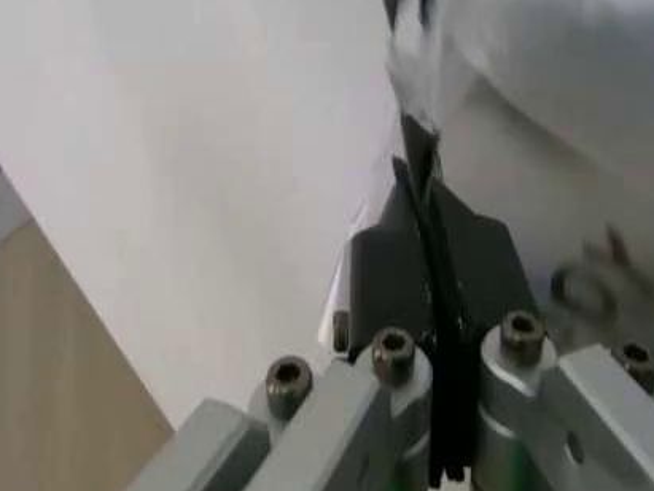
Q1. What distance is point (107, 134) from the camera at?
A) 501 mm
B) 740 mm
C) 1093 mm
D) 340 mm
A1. A

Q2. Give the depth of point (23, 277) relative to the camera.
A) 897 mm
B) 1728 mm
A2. B

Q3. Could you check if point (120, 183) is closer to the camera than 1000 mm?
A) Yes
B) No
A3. A

